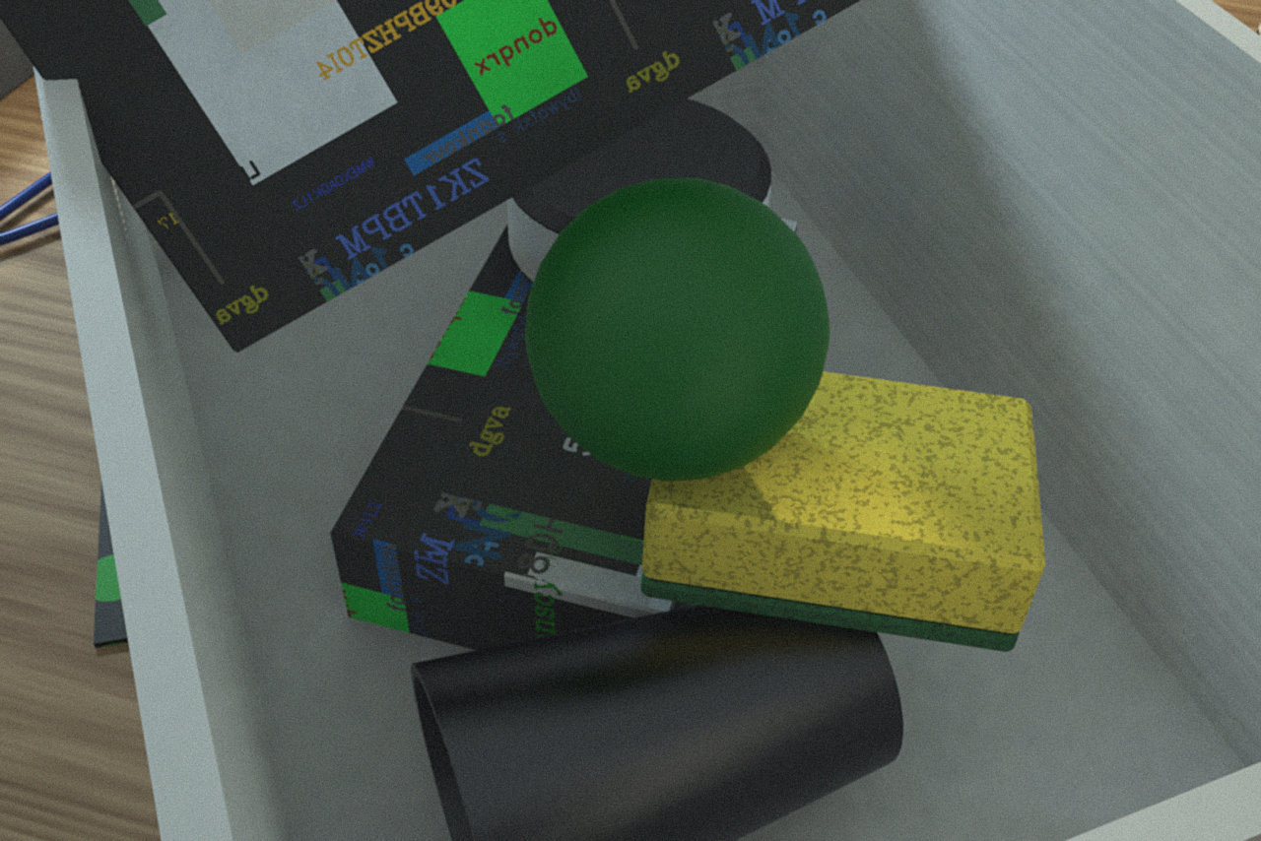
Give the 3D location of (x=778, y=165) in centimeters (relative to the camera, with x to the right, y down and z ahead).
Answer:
(6.0, -10.4, 53.9)

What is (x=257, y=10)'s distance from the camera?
27.6 centimetres

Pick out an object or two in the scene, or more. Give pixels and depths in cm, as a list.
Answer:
- ball (677, 329): 25.9 cm
- sponge (867, 518): 29.9 cm

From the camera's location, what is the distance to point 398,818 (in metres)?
0.342

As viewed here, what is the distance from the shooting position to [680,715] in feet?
0.966

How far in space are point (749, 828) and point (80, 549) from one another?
227 mm

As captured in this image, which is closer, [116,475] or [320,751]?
[116,475]

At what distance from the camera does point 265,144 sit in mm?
286

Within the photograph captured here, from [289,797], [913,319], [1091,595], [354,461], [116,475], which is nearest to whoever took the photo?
[116,475]

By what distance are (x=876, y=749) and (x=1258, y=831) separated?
0.504 ft

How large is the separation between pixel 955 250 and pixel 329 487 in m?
0.216

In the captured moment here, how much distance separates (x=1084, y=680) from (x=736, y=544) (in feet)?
0.451

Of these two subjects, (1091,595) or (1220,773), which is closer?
(1220,773)

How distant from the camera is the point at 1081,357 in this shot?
382 mm

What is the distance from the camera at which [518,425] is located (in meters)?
0.385

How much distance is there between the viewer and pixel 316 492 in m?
0.418

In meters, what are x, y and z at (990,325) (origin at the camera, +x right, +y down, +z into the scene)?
(0.115, -0.030, 0.422)

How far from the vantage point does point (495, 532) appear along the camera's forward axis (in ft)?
1.172
